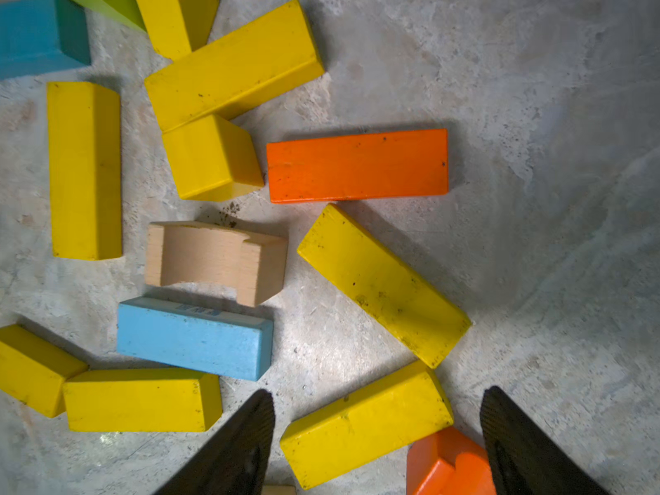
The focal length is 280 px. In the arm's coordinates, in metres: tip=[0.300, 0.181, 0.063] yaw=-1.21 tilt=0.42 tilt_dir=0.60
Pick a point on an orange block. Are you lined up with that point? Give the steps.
Orange block: at (390, 163)
Where the gripper would land: (380, 334)
Offset right in the picture ≈ 0.004 m
Offset up in the picture ≈ 0.085 m
Picture right, in the arm's axes = (cos(yaw), sin(yaw)) = (cos(-1.21), sin(-1.21)) = (0.353, -0.936)
Picture up, in the arm's axes = (-sin(yaw), cos(yaw)) = (0.936, 0.353)
Move = offset right × picture right + offset up × picture up = 0.004 × (0.353, -0.936) + 0.085 × (0.936, 0.353) = (0.081, 0.026) m
Goal = tip + move = (0.300, 0.181) + (0.081, 0.026) = (0.381, 0.207) m
Distance to move = √(0.081² + 0.026²) = 0.085 m
Lined up (within 0.02 m)? 0.085 ≥ 0.02, so no
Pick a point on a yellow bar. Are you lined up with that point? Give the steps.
Yellow bar: at (428, 324)
Where the gripper would land: (380, 334)
Offset right in the picture ≈ 0.025 m
Offset up in the picture ≈ 0.012 m
Picture right, in the arm's axes = (cos(yaw), sin(yaw)) = (cos(-1.21), sin(-1.21)) = (0.353, -0.936)
Picture up, in the arm's axes = (-sin(yaw), cos(yaw)) = (0.936, 0.353)
Move = offset right × picture right + offset up × picture up = 0.025 × (0.353, -0.936) + 0.012 × (0.936, 0.353) = (0.020, -0.019) m
Goal = tip + move = (0.300, 0.181) + (0.020, -0.019) = (0.320, 0.162) m
Distance to move = √(0.020² + (-0.019)²) = 0.028 m
Lined up (within 0.02 m)? 0.028 ≥ 0.02, so no
